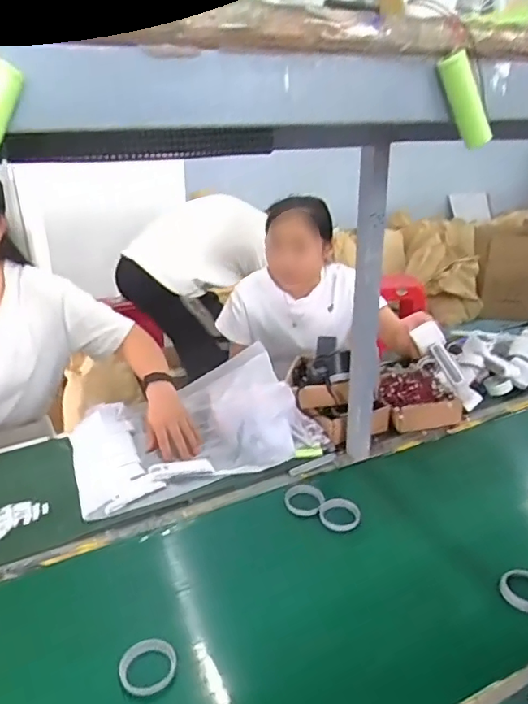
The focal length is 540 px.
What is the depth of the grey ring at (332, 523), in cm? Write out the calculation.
Opposite edges: (318, 515), (361, 515)
True size ≈ 6.5 cm
Size in pixels = 361 - 318 = 43 px
Depth = focal length × true size / size in pixels = 540 × 6.5 / 43 = 81.6 cm
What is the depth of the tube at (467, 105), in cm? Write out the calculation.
Opposite edges: (450, 54), (480, 147)
True size ≈ 5.2 cm
Size in pixels = √((480 - 450)² + (147 - 54)²) = 98 px
Depth = focal length × true size / size in pixels = 540 × 5.2 / 98 = 28.7 cm
